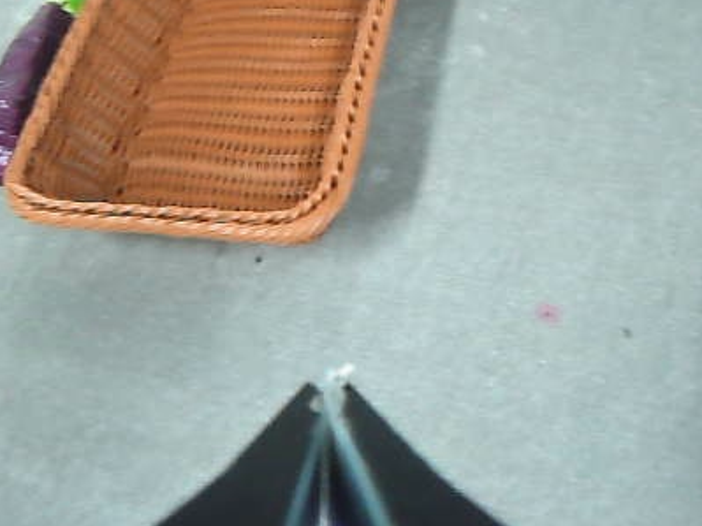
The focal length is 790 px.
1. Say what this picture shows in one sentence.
An empty orange-brown woven basket sits on a grey surface with a purple eggplant partly visible to its left and the tips of a gripper at the bottom edge.
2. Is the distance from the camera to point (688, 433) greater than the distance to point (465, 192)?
No.
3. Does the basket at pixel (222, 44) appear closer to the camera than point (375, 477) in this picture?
No.
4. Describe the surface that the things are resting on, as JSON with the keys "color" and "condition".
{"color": "grey", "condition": "mostly bare, with a few small dark specks and a reddish spot"}
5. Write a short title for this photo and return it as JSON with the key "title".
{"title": "Empty Woven Basket Beside an Eggplant"}
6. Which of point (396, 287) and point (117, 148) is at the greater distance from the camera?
Point (117, 148).
